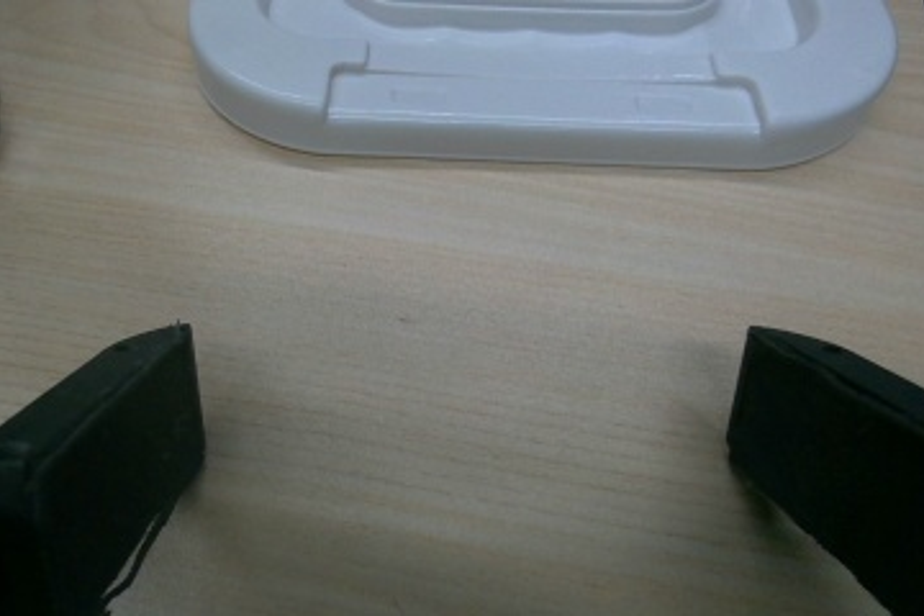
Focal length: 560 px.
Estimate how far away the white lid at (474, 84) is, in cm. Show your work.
Physical size ≈ 15.1 cm
Edges: (204, 84), (886, 84)
Apparent size = 886 − 204 = 682 px
Depth = focal length × physical size ÷ apparent size = 560 × 15.1 ÷ 682 = 12.4 cm
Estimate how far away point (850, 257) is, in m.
0.115
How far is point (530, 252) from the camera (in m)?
0.116
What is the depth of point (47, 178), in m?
0.125
